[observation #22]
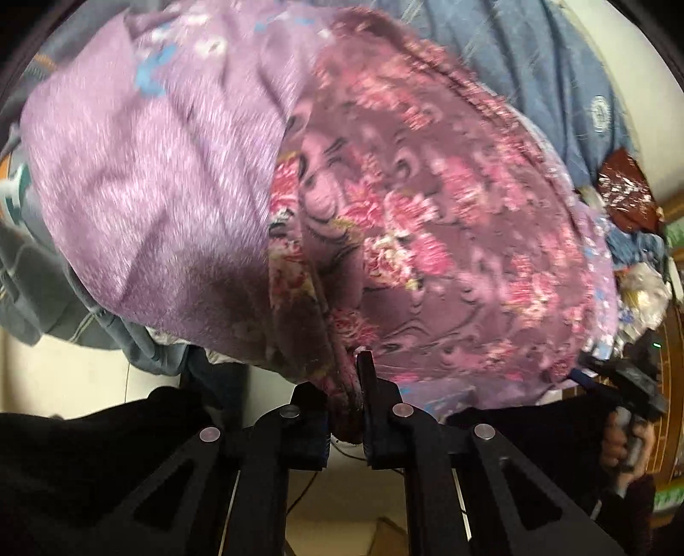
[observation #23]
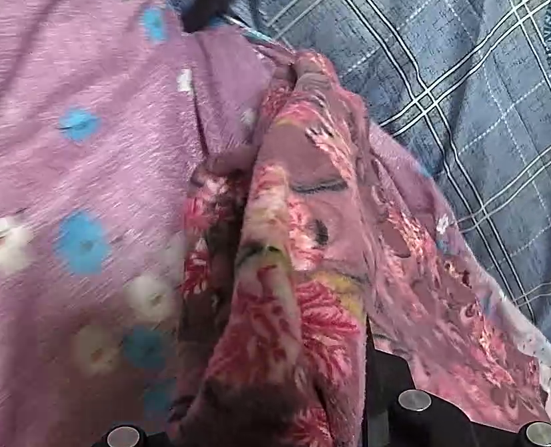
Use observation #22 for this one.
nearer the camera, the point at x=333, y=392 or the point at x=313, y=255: the point at x=333, y=392
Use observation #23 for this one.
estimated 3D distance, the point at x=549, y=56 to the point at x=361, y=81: 7.8 in
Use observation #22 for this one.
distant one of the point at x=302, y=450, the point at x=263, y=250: the point at x=263, y=250
